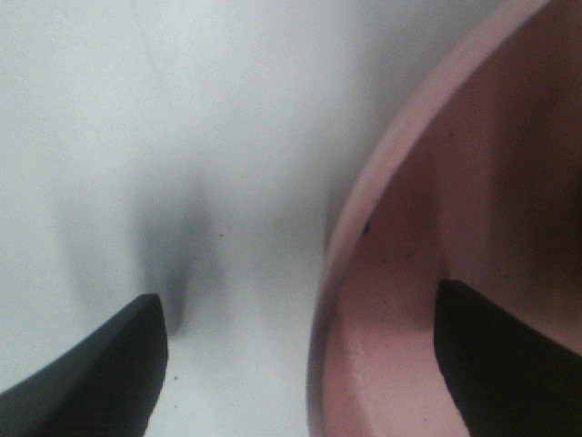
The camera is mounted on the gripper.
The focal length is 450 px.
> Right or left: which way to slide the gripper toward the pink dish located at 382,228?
Right
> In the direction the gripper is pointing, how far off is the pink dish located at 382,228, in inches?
0.2 in
